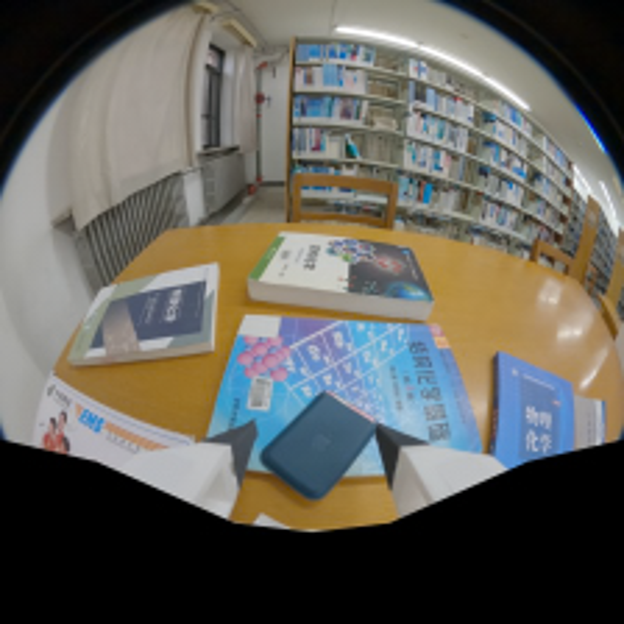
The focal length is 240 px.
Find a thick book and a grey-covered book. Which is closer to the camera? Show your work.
Thick book: pixel (341, 274), depth ≈ 34.6 cm
Grey-covered book: pixel (146, 316), depth ≈ 28.8 cm
Depths: 28.8 < 34.6
Closer to the camera: grey-covered book
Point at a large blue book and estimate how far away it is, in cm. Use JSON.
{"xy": [349, 374], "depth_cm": 24.0}
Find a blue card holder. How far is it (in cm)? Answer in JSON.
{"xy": [318, 444], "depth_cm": 17.8}
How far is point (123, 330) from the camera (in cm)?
26.4
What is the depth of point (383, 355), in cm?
25.9
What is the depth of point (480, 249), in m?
0.567
